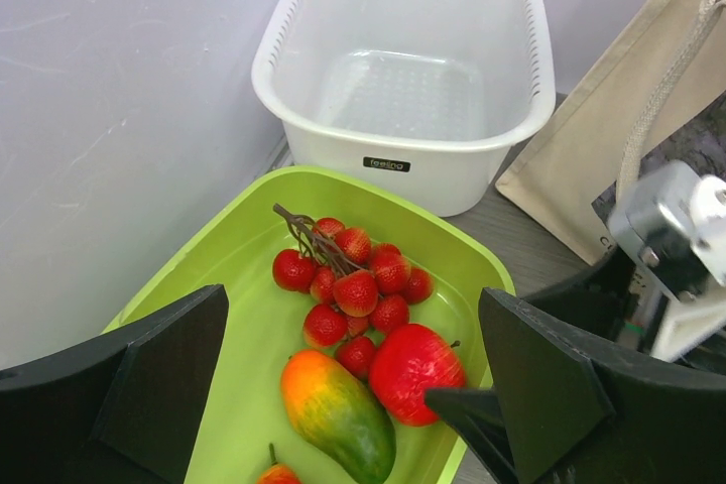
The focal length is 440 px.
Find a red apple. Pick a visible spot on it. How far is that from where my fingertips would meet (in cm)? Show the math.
Where the fingertips would meet: at (350, 296), depth ≈ 14.9 cm
Red apple: at (417, 363), depth ≈ 33.9 cm
Forward = object depth - fingertip depth = 33.9 - 14.9 = 19.0 cm
Right of the fingertips ≈ 4.8 cm
Down from the fingertips ≈ 7.5 cm
Total distance = √(forward² + right² + down²) = √(19.0² + 4.8² + 7.5²) = 21.0 cm
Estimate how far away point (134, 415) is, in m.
0.089
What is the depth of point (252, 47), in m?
0.479
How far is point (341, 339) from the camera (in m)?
0.386
